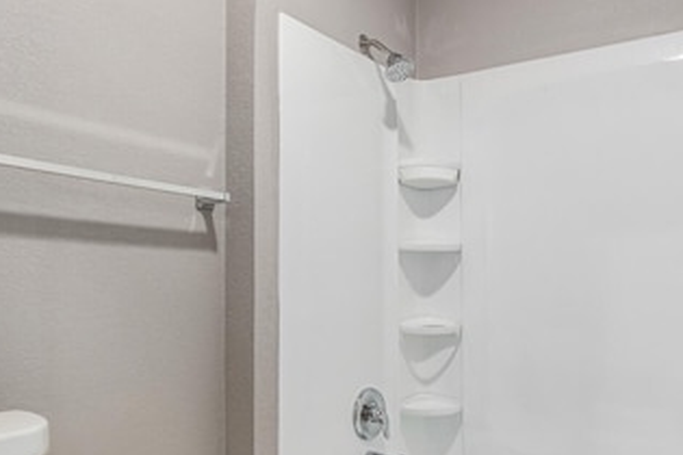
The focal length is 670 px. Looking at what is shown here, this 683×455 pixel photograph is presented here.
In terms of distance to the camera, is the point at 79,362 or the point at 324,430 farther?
the point at 324,430

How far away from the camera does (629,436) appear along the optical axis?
1924 mm

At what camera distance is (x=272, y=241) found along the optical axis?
186cm

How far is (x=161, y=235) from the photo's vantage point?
1.71 meters

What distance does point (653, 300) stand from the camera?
75.7 inches

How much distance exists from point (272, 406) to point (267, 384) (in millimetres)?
62

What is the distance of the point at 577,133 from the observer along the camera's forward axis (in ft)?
6.93

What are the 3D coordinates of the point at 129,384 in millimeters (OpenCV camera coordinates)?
(-492, 372, 1596)

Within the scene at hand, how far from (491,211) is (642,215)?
50 cm

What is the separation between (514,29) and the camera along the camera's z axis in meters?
2.33

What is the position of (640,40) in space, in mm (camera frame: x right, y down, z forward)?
(927, -575, 2042)

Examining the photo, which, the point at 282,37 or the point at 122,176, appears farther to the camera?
the point at 282,37

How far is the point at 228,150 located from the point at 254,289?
1.28 ft

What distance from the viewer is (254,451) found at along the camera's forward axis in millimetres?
1758

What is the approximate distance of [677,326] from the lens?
1.88m

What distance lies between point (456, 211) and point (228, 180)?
86cm

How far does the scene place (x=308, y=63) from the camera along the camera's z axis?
6.59 feet

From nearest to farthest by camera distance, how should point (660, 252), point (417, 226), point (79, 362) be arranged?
point (79, 362) → point (660, 252) → point (417, 226)

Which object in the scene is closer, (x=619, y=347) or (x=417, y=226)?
(x=619, y=347)

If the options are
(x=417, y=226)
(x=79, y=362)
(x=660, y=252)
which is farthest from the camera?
(x=417, y=226)

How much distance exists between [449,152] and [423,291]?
504 millimetres

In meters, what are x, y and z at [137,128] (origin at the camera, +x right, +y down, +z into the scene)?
(-0.48, -0.23, 1.68)

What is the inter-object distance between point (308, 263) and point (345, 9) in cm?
84
